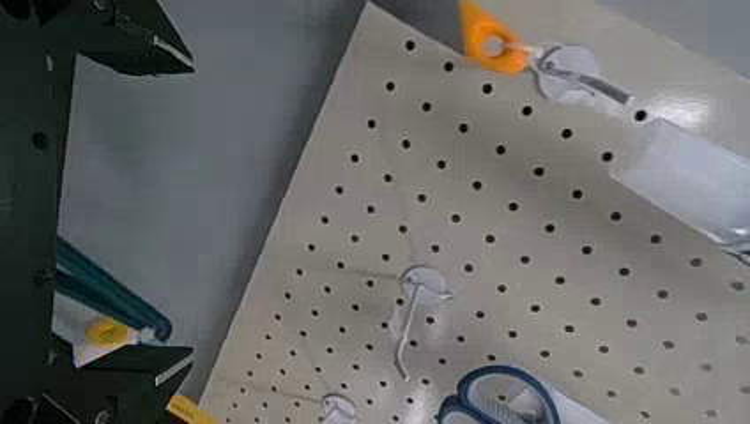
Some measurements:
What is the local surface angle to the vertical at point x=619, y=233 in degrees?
88
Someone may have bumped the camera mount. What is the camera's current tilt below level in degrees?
65
